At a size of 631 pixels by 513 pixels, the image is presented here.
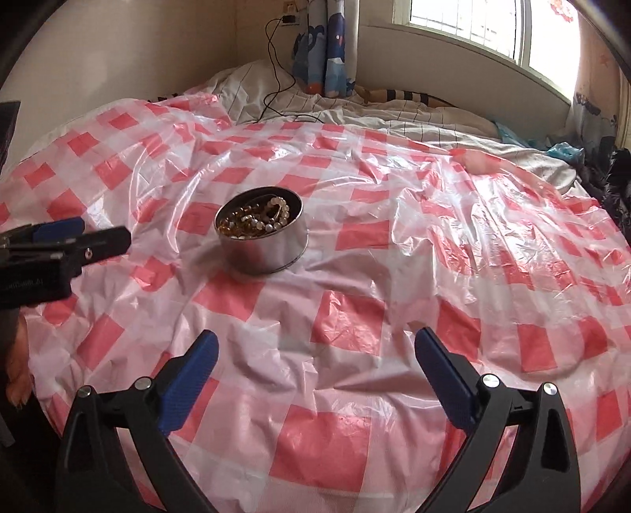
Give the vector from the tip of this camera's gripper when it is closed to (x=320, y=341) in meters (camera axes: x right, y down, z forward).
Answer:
(0.002, 0.023, 0.051)

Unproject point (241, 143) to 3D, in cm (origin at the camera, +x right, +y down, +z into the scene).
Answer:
(-17.7, -28.7, 50.2)

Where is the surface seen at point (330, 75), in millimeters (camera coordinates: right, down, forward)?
(51, -701, 699)

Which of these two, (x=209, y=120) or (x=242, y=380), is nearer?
(x=242, y=380)

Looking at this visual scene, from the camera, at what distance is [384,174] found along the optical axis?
40.9cm

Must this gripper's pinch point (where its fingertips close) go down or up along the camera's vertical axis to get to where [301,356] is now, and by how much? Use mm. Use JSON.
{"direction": "down", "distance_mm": 31}

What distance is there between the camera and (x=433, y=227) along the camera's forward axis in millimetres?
277

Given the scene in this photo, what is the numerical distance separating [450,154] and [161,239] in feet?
2.125

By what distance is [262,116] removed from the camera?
698mm

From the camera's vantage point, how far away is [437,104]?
783mm

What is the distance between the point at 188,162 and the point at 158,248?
0.248m

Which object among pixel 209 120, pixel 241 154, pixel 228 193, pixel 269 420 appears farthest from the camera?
pixel 209 120

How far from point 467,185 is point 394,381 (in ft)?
1.352

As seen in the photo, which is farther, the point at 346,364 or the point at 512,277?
the point at 512,277

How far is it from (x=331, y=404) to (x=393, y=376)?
0.050 meters

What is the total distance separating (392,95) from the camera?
2.595 ft

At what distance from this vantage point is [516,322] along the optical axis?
0.187m

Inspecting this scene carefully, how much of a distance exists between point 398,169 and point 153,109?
1.845 feet

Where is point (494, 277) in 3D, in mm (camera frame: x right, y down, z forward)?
(206, 15, 227)

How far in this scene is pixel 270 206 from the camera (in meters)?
0.266

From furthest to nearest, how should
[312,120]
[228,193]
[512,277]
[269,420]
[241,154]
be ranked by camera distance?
[312,120] > [241,154] > [228,193] > [512,277] > [269,420]

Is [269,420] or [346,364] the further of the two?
[346,364]

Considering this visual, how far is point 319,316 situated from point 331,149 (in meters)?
0.404

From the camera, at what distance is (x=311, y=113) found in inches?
26.00

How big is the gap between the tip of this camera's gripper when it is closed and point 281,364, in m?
0.058

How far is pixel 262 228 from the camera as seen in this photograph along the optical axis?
0.240 meters

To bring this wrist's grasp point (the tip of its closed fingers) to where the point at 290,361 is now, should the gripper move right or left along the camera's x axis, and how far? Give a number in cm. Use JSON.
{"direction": "left", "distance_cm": 2.0}
